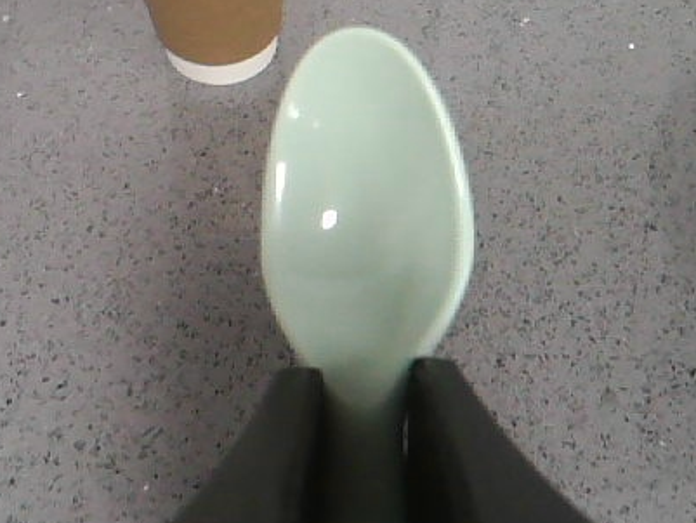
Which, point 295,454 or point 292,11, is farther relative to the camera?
point 292,11

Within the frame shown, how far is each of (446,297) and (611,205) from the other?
298 mm

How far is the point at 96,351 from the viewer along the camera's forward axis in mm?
361

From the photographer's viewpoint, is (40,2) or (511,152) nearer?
(511,152)

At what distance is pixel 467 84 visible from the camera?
1.422 feet

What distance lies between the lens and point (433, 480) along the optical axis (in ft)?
0.316

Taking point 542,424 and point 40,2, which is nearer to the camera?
point 542,424

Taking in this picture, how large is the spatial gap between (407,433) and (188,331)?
10.35 inches

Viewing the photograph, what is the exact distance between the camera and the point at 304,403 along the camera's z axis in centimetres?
10.3

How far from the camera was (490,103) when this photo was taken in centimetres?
42.8

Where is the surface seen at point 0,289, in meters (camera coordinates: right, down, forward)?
(-0.149, 0.012, 0.373)

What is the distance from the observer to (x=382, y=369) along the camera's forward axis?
120mm

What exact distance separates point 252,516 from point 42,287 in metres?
0.317

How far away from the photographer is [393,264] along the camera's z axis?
0.127m

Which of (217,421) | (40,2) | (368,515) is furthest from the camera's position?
(40,2)

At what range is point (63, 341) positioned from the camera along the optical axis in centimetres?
36.2

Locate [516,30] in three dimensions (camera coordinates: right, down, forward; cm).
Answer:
(9.0, -12.4, 45.3)

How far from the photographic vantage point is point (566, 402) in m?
0.355

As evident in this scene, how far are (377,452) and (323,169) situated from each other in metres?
0.043

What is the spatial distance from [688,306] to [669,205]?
5.2 cm

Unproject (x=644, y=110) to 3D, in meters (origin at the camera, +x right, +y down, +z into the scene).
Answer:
(0.150, -0.076, 0.427)

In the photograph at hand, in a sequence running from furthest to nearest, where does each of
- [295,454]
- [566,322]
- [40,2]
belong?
[40,2]
[566,322]
[295,454]
